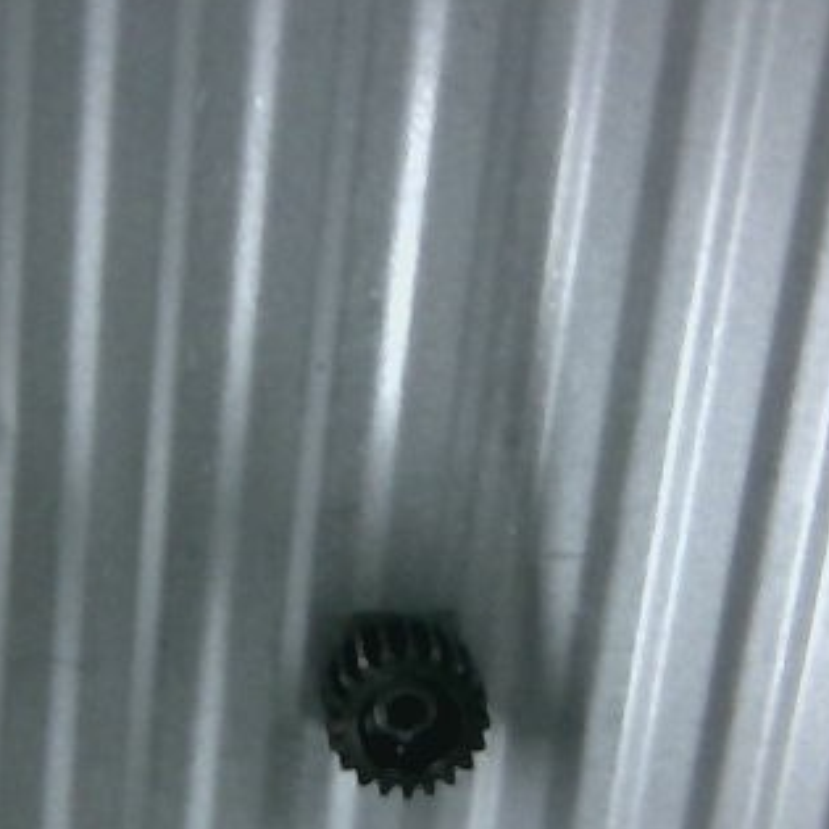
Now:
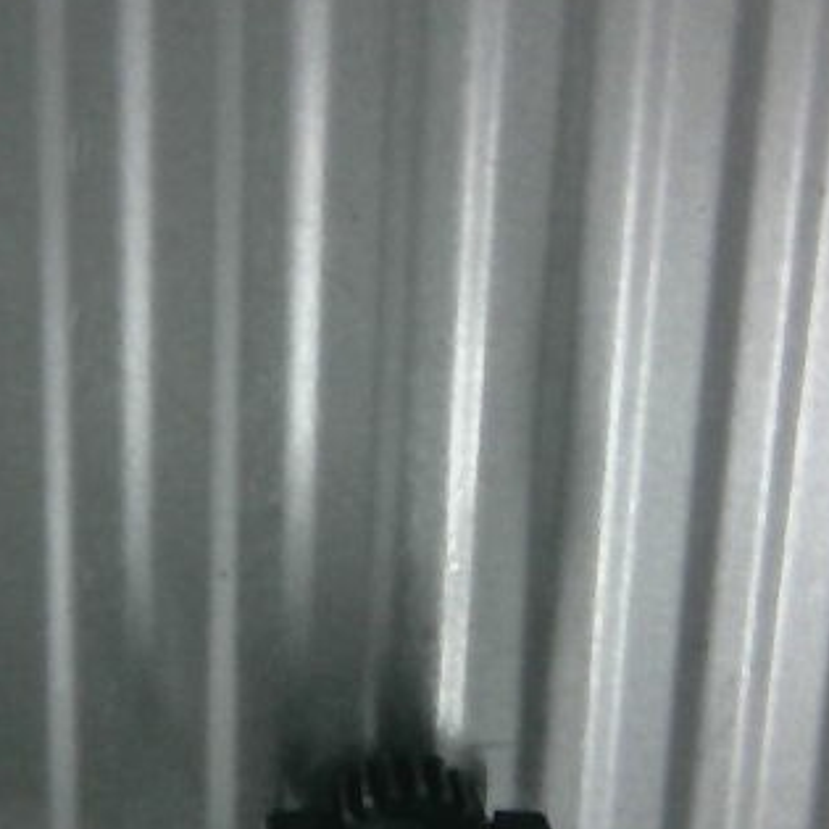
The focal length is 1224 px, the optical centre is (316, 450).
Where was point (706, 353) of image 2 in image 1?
[802, 186]
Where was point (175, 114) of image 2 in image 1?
out of view
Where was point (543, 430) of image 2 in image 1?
[638, 249]
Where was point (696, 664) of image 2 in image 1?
[763, 493]
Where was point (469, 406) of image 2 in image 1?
[569, 220]
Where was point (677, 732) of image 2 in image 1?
[739, 558]
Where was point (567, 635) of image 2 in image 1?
[642, 453]
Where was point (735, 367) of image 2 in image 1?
out of view
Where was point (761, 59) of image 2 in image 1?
out of view
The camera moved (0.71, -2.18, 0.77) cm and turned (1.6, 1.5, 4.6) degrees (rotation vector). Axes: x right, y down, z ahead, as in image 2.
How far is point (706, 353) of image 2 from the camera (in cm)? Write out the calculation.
In image 1: (802, 186)
Lens distortion: small
Without the rotation = (802, 186) rotated by (-1.6, -1.5, -4.6) degrees = (742, 188)
Parallax in y = 188 − 353 = -165 px
Pixels from centre = 188 − 450 = -262 px
Depth = (focal length × move down − pixels from centre × move ahead) / parallax = (1224 × (-2.18) − (-262) × 0.77) / (-165) = (-2668.32 − (-201.74)) / (-165) = -2466.58 / (-165) = 14.9 cm
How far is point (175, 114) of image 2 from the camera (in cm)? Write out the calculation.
In image 1: out of view, so can't triangulate
Estimated depth ≈ 14.0 cm
